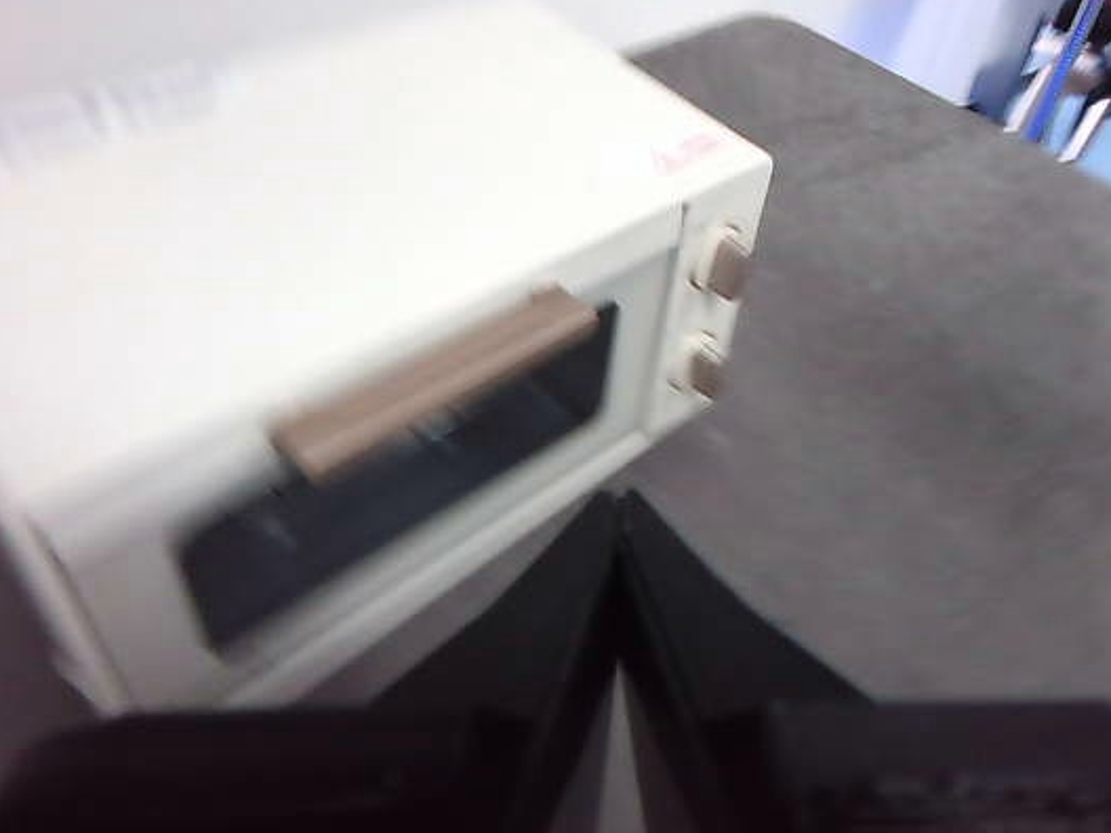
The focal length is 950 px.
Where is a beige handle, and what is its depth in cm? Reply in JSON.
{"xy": [344, 428], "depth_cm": 33.8}
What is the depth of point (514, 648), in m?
0.09
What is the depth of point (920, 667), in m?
0.51
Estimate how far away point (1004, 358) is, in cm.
70.7
